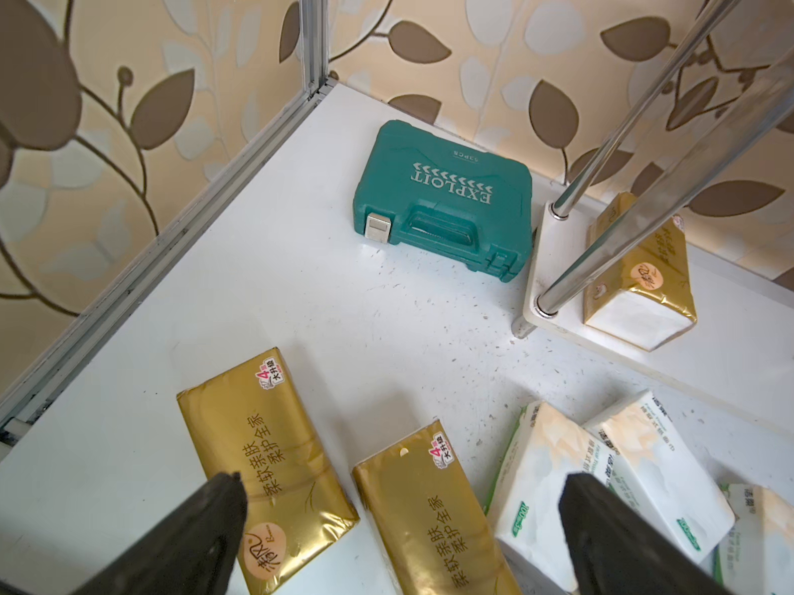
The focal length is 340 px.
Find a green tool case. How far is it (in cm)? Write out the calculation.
Location: (444, 197)
Endpoints: (364, 172), (531, 228)
Size in the image = √((531 − 364)² + (228 − 172)²) = 176 px
Physical size ≈ 23.7 cm
Distance = focal length × physical size / size in the image = 340 × 23.7 / 176 = 45.8 cm
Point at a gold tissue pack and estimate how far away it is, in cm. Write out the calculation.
Location: (250, 427)
Endpoints: (218, 376), (307, 562)
Size in the image = √((307 − 218)² + (562 − 376)²) = 206 px
Physical size ≈ 14.8 cm
Distance = focal length × physical size / size in the image = 340 × 14.8 / 206 = 24.4 cm
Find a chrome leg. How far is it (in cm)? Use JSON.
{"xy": [785, 84], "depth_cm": 18.3}
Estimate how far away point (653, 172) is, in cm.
58.3
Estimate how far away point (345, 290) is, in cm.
42.3
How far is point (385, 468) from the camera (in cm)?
27.7
